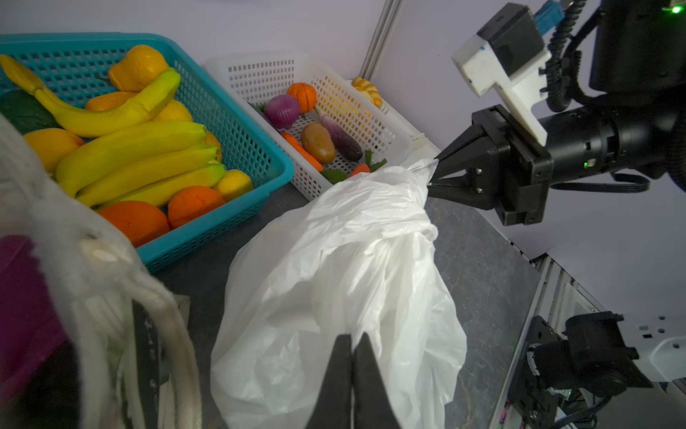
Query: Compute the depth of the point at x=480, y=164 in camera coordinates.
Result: 20.8 cm.
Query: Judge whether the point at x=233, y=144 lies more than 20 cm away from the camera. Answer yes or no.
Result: Yes.
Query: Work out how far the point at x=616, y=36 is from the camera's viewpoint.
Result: 16.5 cm.
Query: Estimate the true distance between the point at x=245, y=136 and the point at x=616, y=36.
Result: 40.1 cm.
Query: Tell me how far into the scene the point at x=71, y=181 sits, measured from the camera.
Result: 26.0 cm.
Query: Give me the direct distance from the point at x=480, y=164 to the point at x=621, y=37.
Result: 11.1 cm.
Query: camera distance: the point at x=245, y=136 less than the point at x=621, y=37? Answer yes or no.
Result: No.
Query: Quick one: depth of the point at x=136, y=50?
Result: 35.7 cm.
